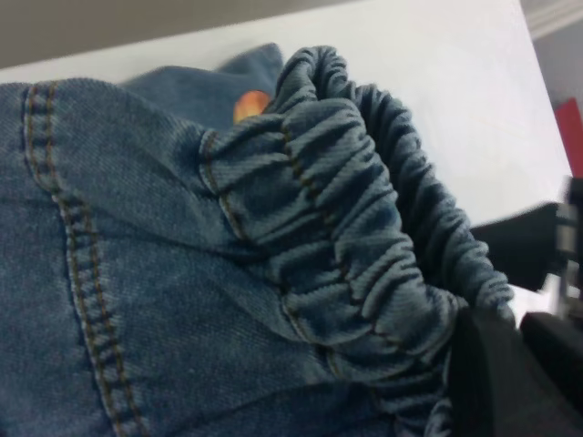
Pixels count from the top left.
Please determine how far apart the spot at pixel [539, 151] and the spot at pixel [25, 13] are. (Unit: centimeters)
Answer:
around 56.9 centimeters
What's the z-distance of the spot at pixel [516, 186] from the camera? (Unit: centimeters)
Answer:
around 61.2 centimeters
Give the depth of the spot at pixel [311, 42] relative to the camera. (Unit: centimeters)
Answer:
around 42.5 centimeters
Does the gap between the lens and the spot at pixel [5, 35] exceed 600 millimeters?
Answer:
no
